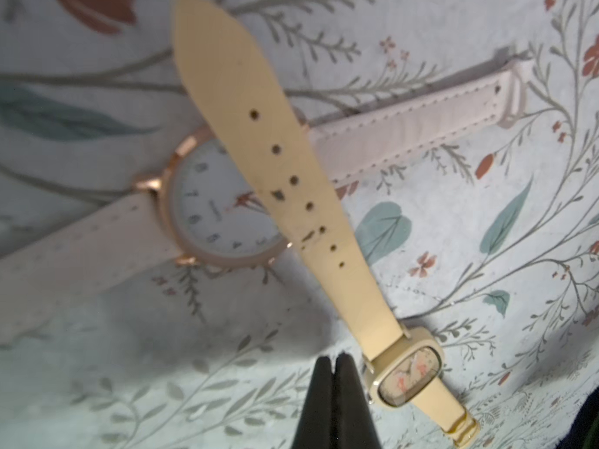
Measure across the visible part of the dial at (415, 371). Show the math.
Physical size ≈ 2.8 cm
Opposite edges: (383, 400), (436, 353)
Apparent size = √((436 - 383)² + (400 - 353)²) = 71 px
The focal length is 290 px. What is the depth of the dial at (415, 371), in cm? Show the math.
Distance = focal length × physical size / apparent size = 290 × 2.8 / 71 = 11.4 cm
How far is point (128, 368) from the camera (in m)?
0.08
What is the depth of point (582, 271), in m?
0.17
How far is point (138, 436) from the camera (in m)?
0.09
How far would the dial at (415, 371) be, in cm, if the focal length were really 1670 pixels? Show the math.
Distance = focal length × physical size / apparent size = 1670 × 2.8 / 71 = 65.9 cm
